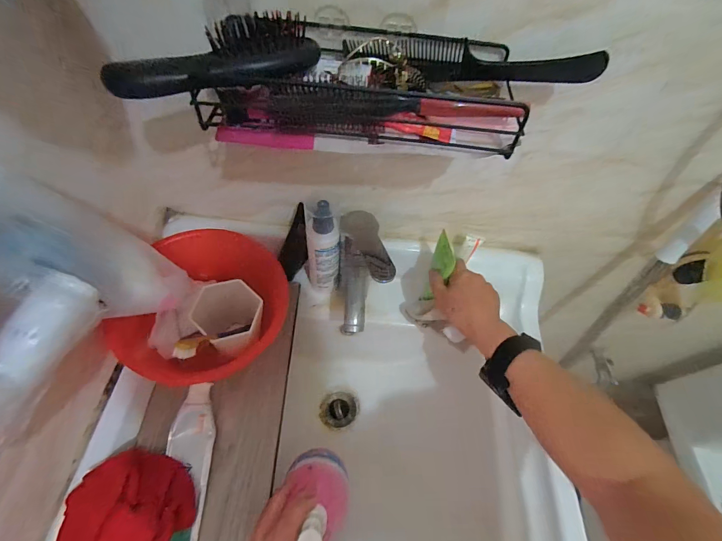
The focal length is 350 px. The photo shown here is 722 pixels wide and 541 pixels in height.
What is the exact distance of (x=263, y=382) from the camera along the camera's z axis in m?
0.482

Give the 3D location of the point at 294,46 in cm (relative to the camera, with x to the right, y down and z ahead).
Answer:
(-5.7, -19.0, 29.7)

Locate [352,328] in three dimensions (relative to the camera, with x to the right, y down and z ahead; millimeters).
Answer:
(-12, 77, 464)

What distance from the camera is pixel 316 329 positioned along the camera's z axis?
0.622 meters

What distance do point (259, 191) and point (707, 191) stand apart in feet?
1.928

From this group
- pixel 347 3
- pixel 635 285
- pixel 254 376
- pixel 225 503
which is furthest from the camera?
pixel 635 285

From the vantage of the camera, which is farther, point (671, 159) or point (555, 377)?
point (671, 159)

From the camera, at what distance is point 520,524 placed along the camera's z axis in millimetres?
433

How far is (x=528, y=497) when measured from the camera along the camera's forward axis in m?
0.447

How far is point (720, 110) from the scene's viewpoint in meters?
0.357

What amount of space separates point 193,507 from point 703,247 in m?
0.768

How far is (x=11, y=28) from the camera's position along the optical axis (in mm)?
297

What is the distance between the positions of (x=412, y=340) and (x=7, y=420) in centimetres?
49.6

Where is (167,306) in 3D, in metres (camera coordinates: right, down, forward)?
(-0.200, 0.037, 0.360)

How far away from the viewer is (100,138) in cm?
40.2

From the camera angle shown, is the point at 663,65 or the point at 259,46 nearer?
the point at 259,46

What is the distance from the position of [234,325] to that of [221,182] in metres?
0.207

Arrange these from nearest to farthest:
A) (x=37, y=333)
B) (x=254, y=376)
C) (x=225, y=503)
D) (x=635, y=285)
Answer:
(x=37, y=333)
(x=225, y=503)
(x=254, y=376)
(x=635, y=285)

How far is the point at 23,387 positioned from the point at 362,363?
457 mm

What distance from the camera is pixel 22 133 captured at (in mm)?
318

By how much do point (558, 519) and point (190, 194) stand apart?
2.137 feet

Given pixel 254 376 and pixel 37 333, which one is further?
pixel 254 376

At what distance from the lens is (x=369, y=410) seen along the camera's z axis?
615mm
